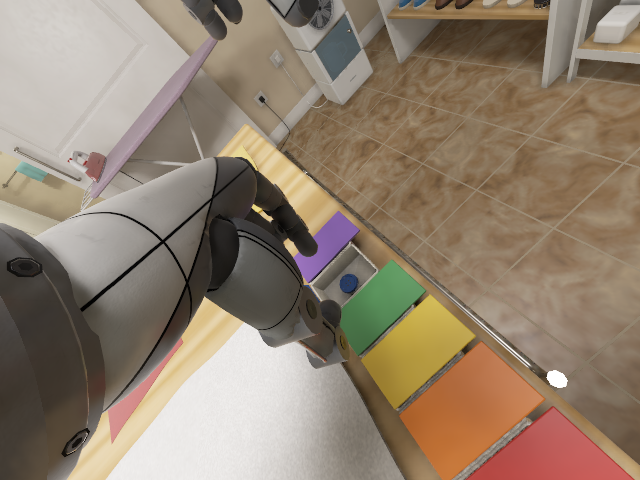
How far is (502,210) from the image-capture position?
1.100 meters

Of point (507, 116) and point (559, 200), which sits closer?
point (559, 200)

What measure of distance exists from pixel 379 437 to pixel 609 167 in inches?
52.16

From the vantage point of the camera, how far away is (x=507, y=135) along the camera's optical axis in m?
1.222

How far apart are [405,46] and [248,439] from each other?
225.7 centimetres

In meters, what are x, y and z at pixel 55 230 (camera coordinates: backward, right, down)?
(-0.059, -0.059, -0.002)

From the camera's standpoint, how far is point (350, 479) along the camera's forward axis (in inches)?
8.96

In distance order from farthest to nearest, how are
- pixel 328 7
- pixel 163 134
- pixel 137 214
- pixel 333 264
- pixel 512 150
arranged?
1. pixel 163 134
2. pixel 328 7
3. pixel 512 150
4. pixel 333 264
5. pixel 137 214

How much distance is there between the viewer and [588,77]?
1.135 metres

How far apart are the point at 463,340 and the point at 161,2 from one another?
7.189 ft

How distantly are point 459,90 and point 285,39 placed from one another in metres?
1.279

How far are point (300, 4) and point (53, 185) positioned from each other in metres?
4.871

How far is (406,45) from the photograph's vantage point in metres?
1.796

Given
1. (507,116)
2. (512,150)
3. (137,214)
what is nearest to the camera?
(137,214)

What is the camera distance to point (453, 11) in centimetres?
130.0

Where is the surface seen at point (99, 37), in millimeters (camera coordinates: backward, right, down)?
(-1428, -1199, -1101)

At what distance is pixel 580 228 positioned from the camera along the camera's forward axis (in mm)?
936

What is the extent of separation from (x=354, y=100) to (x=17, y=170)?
403.2 cm

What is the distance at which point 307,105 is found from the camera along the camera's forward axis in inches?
88.67

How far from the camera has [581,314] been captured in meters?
0.845

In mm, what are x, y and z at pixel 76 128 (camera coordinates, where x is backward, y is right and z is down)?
(-1591, -1475, -676)

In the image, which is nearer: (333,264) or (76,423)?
(76,423)
